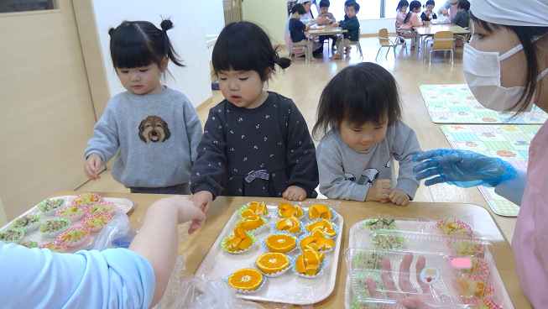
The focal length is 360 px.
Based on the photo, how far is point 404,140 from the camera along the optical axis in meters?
1.33

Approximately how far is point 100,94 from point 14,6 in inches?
33.2

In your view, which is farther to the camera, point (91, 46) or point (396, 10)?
point (396, 10)

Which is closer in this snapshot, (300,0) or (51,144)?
(51,144)

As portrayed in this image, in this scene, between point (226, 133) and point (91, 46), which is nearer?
point (226, 133)

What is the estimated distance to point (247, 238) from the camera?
1.00 m

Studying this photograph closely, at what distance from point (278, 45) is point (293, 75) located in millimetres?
5708

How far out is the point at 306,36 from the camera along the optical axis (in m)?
8.23

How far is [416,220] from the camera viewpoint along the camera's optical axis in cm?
106

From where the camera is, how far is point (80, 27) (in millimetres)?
2842

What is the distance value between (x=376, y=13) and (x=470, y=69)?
12186 millimetres

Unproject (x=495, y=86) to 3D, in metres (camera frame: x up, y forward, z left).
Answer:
(0.19, 1.03, -0.63)

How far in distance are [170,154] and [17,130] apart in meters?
1.46

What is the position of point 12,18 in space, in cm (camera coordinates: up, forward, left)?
(86, 229, 165)

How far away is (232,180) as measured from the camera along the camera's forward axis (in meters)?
1.44

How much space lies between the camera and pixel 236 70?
1.29 meters

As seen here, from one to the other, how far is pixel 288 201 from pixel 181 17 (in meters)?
3.57

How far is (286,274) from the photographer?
0.89 metres

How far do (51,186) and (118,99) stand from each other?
5.08 ft

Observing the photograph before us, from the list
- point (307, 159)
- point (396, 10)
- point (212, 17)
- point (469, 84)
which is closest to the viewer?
point (469, 84)

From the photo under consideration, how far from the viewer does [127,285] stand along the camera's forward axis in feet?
1.67

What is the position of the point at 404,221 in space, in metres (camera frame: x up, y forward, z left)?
(-0.19, 1.06, -0.38)

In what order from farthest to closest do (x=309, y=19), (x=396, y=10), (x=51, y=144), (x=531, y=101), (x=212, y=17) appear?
(x=396, y=10) > (x=309, y=19) > (x=212, y=17) > (x=51, y=144) > (x=531, y=101)
